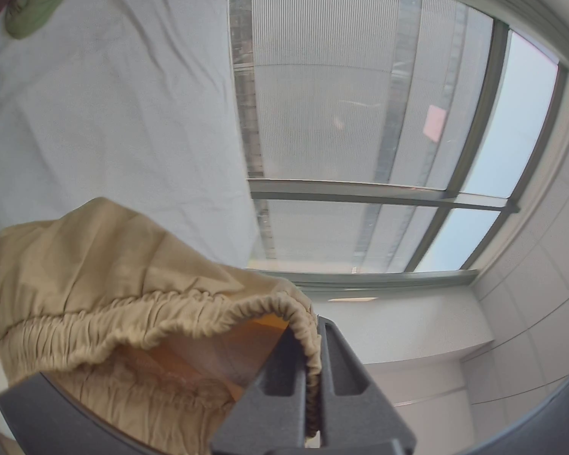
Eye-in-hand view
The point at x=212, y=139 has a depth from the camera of 81 centimetres.
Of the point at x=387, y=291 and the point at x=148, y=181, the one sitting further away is the point at x=387, y=291.
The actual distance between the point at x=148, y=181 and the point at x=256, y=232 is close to 117 centimetres.
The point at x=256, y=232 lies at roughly 163 centimetres from the camera.
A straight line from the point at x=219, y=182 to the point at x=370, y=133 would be 99 centimetres long.
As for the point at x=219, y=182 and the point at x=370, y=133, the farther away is the point at x=370, y=133.
